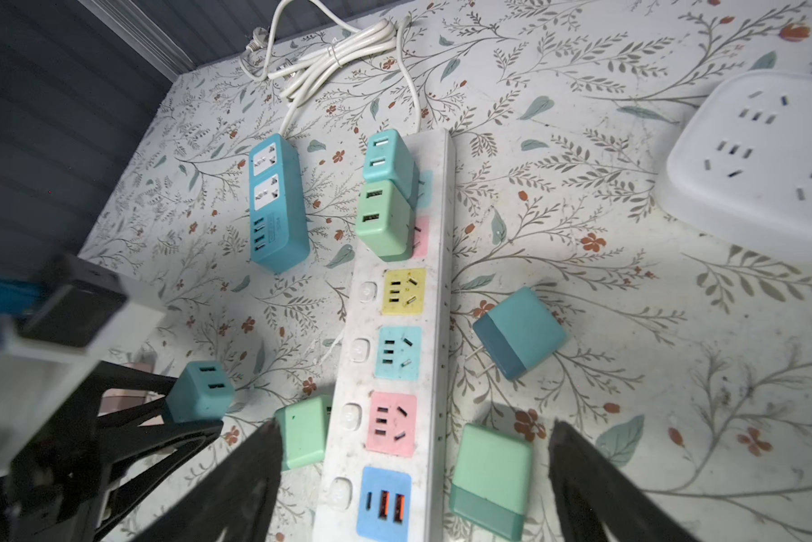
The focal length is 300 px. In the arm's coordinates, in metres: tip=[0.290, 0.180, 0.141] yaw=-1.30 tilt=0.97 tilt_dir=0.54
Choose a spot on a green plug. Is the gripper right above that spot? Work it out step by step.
Green plug: pixel (491, 473)
Where the gripper would land: (477, 429)
Error right in the image ≈ 0.007 m
Error up in the image ≈ -0.021 m
Image right, in the arm's axes = (cos(yaw), sin(yaw)) = (cos(-1.30), sin(-1.30)) = (0.267, -0.964)
Image up, in the arm's axes = (-sin(yaw), cos(yaw)) = (0.964, 0.267)
Move = error right × image right + error up × image up = 0.007 × (0.267, -0.964) + (-0.021) × (0.964, 0.267) = (-0.018, -0.012) m
New position = tip + move = (0.290, 0.180) + (-0.018, -0.012) = (0.272, 0.168) m
Distance to move = √((-0.018)² + (-0.012)²) = 0.022 m
Lined up (within 0.02 m)? 0.022 ≥ 0.02, so no
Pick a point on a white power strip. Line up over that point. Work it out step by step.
White power strip: pixel (360, 319)
Where the gripper would land: (477, 429)
Error right in the image ≈ -0.082 m
Error up in the image ≈ 0.072 m
Image right, in the arm's axes = (cos(yaw), sin(yaw)) = (cos(-1.30), sin(-1.30)) = (0.267, -0.964)
Image up, in the arm's axes = (-sin(yaw), cos(yaw)) = (0.964, 0.267)
Move = error right × image right + error up × image up = -0.082 × (0.267, -0.964) + 0.072 × (0.964, 0.267) = (0.048, 0.098) m
New position = tip + move = (0.290, 0.180) + (0.048, 0.098) = (0.338, 0.278) m
Distance to move = √(0.048² + 0.098²) = 0.109 m
Lined up already (within 0.02 m)? 0.109 ≥ 0.02, so no
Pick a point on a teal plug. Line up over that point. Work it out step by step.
Teal plug: pixel (519, 331)
Where the gripper would land: (477, 429)
Error right in the image ≈ 0.033 m
Error up in the image ≈ 0.052 m
Image right, in the arm's axes = (cos(yaw), sin(yaw)) = (cos(-1.30), sin(-1.30)) = (0.267, -0.964)
Image up, in the arm's axes = (-sin(yaw), cos(yaw)) = (0.964, 0.267)
Move = error right × image right + error up × image up = 0.033 × (0.267, -0.964) + 0.052 × (0.964, 0.267) = (0.059, -0.018) m
New position = tip + move = (0.290, 0.180) + (0.059, -0.018) = (0.349, 0.162) m
Distance to move = √(0.059² + (-0.018)²) = 0.062 m
Lined up already (within 0.02 m)? 0.062 ≥ 0.02, so no
